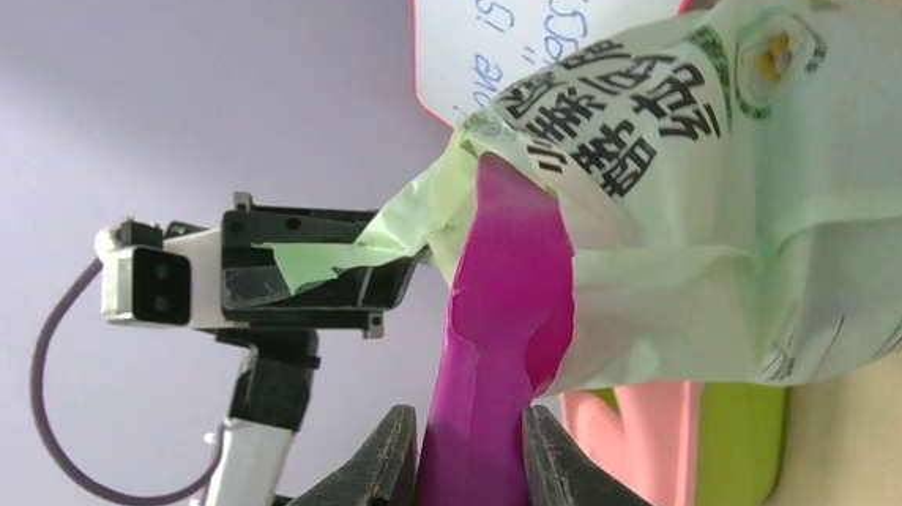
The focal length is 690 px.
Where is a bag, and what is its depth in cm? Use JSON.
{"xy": [839, 171], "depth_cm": 19.8}
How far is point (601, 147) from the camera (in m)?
0.21
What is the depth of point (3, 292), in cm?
93.6
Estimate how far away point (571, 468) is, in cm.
10.2
